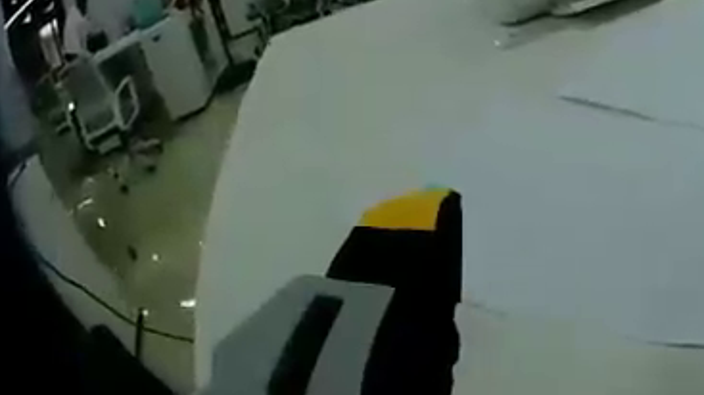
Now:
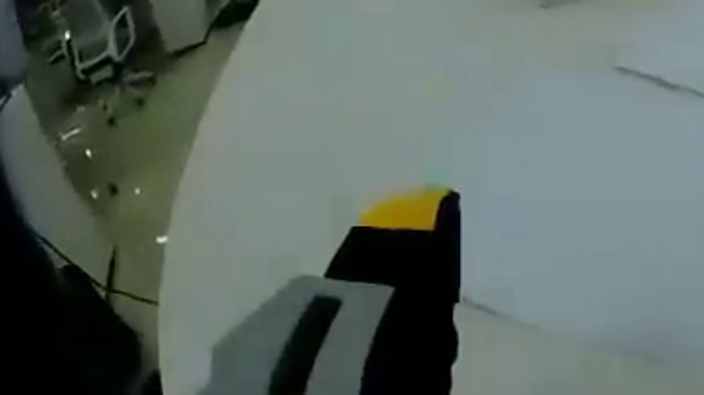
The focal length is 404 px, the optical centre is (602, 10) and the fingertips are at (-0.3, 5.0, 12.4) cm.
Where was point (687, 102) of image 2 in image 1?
[625, 123]
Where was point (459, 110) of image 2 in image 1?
[434, 143]
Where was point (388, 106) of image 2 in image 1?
[377, 145]
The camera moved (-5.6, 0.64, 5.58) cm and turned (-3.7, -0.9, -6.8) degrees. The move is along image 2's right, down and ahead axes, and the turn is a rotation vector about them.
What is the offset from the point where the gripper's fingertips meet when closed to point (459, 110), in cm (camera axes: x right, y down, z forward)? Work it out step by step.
Match in image 1: (434, 143)
Lens distortion: too large to triangulate
Depth ≈ 31.2 cm
Right of the camera ≈ -11.8 cm
Down from the camera ≈ 8.3 cm
From the fingertips = (right, down, depth) − fingertips = (-11.8, 8.3, 31.2) − (-0.3, 5.0, 12.4) = (-11.5, 3.3, 18.8) cm
Between the fingers? no
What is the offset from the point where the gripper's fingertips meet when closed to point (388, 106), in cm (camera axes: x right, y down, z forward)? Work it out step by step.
Match in image 1: (377, 145)
Lens distortion: too large to triangulate
Depth ≈ 31.3 cm
Right of the camera ≈ -18.9 cm
Down from the camera ≈ 8.5 cm
From the fingertips = (right, down, depth) − fingertips = (-18.9, 8.5, 31.3) − (-0.3, 5.0, 12.4) = (-18.6, 3.5, 18.9) cm
Between the fingers? no
